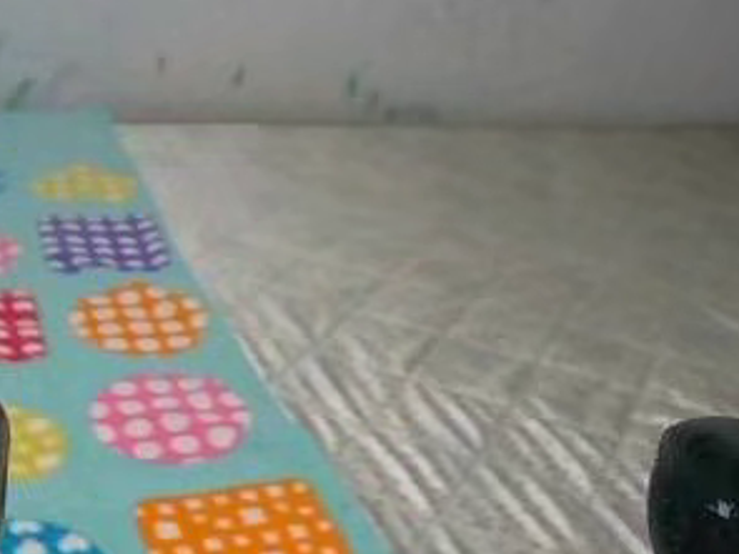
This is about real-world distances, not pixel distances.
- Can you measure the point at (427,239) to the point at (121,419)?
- 50.6 cm
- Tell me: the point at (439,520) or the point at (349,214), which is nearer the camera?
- The point at (439,520)
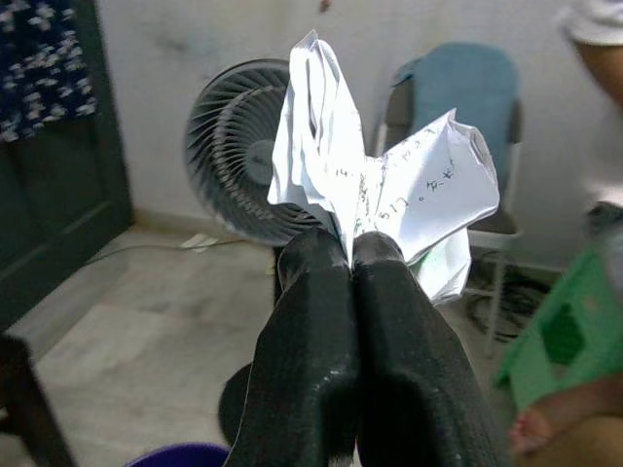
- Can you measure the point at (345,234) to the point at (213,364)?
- 99.3 cm
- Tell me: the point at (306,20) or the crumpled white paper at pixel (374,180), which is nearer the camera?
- The crumpled white paper at pixel (374,180)
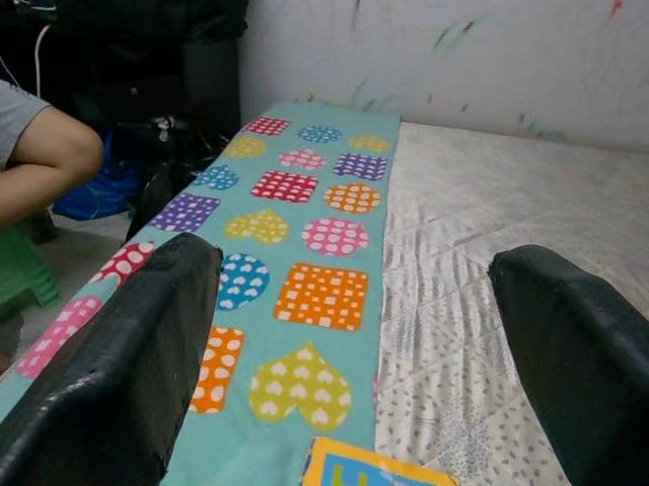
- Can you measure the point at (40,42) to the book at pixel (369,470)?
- 122.3 cm
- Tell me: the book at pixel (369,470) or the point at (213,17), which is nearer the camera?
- The book at pixel (369,470)
